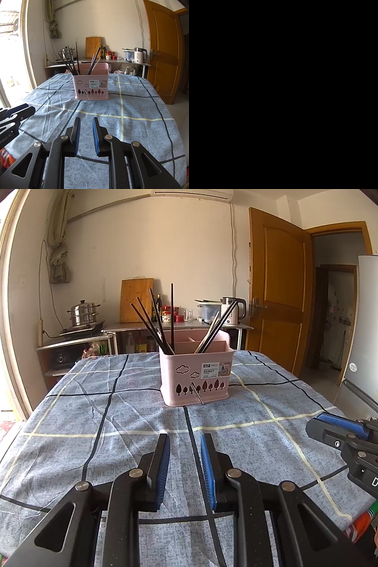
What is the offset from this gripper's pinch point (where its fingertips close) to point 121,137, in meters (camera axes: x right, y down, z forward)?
(0.086, 0.072, 0.083)

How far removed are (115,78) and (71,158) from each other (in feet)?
1.782

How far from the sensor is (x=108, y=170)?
0.446ft

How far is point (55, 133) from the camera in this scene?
0.225m

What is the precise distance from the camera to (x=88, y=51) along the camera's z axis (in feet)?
5.260

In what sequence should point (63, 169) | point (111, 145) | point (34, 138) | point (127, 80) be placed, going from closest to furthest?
1. point (63, 169)
2. point (111, 145)
3. point (34, 138)
4. point (127, 80)

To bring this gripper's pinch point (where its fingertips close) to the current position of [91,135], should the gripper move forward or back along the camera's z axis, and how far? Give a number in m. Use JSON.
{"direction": "forward", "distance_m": 0.097}

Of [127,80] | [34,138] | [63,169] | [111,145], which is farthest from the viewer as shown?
[127,80]

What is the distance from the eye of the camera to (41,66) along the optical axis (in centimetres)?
139.3

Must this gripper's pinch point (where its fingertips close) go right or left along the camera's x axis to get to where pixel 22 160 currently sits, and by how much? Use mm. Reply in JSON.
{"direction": "left", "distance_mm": 41}

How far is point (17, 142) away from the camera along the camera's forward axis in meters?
0.167

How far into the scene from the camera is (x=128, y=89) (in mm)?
451

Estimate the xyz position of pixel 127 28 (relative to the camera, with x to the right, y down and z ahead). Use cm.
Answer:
(64.9, -124.3, 126.4)

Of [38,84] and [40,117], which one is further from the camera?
[38,84]

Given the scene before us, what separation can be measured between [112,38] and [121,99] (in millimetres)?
1538

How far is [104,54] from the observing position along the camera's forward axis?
1570 millimetres

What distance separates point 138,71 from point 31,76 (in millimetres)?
1968

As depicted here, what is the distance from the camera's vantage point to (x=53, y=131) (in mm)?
232

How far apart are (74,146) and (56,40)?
2166 millimetres

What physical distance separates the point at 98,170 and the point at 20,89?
339.1 cm

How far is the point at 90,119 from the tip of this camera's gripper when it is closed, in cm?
15.5

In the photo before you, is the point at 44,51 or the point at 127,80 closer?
the point at 127,80

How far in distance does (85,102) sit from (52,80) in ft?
1.421

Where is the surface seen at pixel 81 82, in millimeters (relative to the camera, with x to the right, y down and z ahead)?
(-53, -48, 354)

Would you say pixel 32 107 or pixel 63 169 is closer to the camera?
pixel 63 169

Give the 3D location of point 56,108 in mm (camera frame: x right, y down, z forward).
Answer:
(-146, 56, 325)

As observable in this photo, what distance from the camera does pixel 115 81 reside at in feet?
1.853
